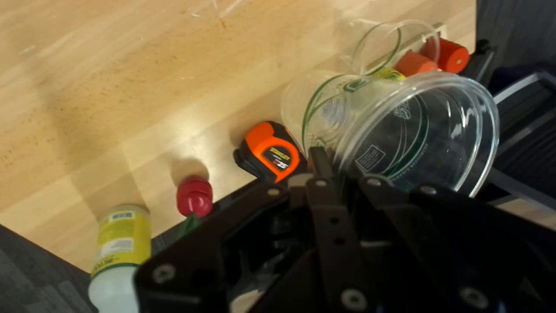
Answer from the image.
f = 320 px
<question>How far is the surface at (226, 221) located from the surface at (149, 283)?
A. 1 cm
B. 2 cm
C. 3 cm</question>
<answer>C</answer>
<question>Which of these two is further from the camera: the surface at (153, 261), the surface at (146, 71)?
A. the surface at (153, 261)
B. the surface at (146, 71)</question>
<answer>B</answer>
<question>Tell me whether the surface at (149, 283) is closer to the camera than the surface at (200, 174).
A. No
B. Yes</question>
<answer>B</answer>
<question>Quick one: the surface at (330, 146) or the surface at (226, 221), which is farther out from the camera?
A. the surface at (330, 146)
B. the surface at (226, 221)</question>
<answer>A</answer>
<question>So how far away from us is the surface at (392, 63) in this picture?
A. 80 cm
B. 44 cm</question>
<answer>B</answer>
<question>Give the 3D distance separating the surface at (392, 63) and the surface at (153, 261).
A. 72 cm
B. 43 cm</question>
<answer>B</answer>
